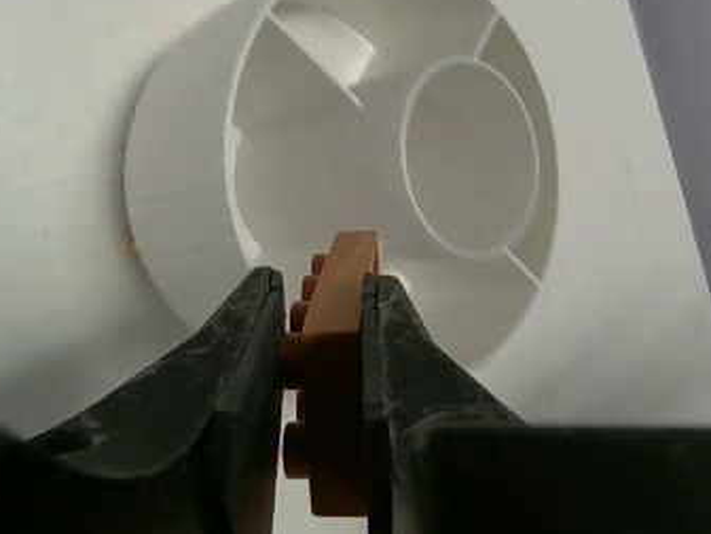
### What distance separates the point at (604, 369) from the camera (cm)?
about 49.5 centimetres

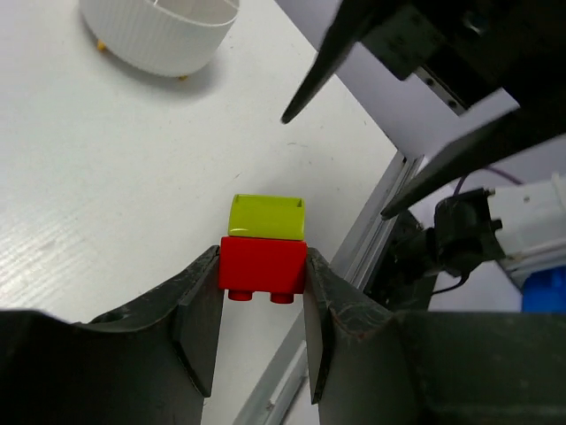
### What distance separates the point at (202, 363) from the camera (cm)?
about 10.1 centimetres

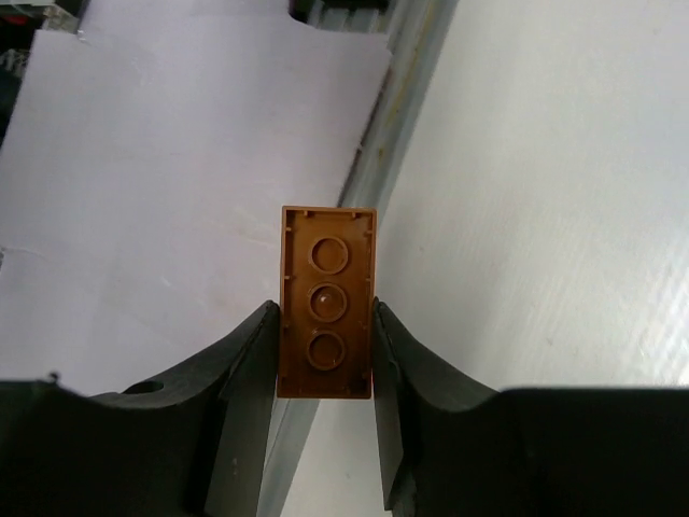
### What distance separates the point at (364, 196) from the camera (cm)?
about 33.2 centimetres

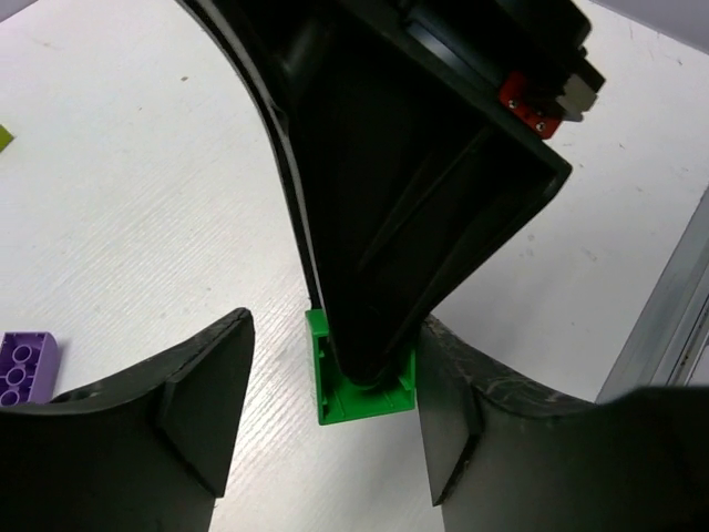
### What distance separates the point at (44, 103) from the camera (cm)?
about 43.0 centimetres

